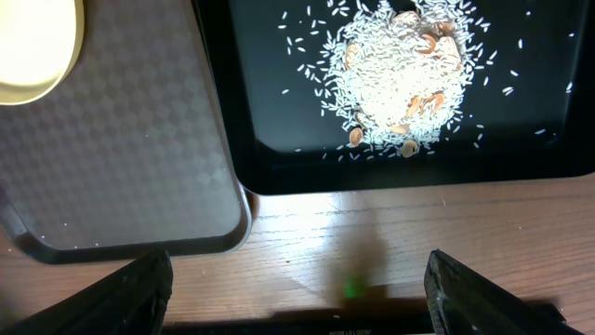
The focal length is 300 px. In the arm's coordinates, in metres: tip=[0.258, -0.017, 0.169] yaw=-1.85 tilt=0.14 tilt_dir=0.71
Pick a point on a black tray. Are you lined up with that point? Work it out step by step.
Black tray: pixel (275, 125)
Going straight down, the gripper lands at: (319, 134)
Error right in the image ≈ -0.040 m
Error up in the image ≈ 0.007 m
Image right, in the arm's axes = (cos(yaw), sin(yaw)) = (cos(-1.85), sin(-1.85)) = (-0.276, -0.961)
Image up, in the arm's axes = (-sin(yaw), cos(yaw)) = (0.961, -0.276)
Move = error right * image right + error up * image up = -0.040 * (-0.276, -0.961) + 0.007 * (0.961, -0.276) = (0.018, 0.037) m
Goal = tip + move = (0.258, -0.017) + (0.018, 0.037) = (0.276, 0.020) m
Length of the move = sqrt(0.018^2 + 0.037^2) = 0.041 m
Lined up (within 0.02 m)? 0.041 >= 0.02, so no
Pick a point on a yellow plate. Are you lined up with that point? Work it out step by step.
Yellow plate: pixel (42, 23)
Going straight down, the gripper lands at: (319, 134)
Error right in the image ≈ -0.242 m
Error up in the image ≈ 0.091 m
Image right, in the arm's axes = (cos(yaw), sin(yaw)) = (cos(-1.85), sin(-1.85)) = (-0.276, -0.961)
Image up, in the arm's axes = (-sin(yaw), cos(yaw)) = (0.961, -0.276)
Move = error right * image right + error up * image up = -0.242 * (-0.276, -0.961) + 0.091 * (0.961, -0.276) = (0.154, 0.207) m
Goal = tip + move = (0.258, -0.017) + (0.154, 0.207) = (0.412, 0.190) m
Length of the move = sqrt(0.154^2 + 0.207^2) = 0.258 m
Lined up (within 0.02 m)? 0.258 >= 0.02, so no
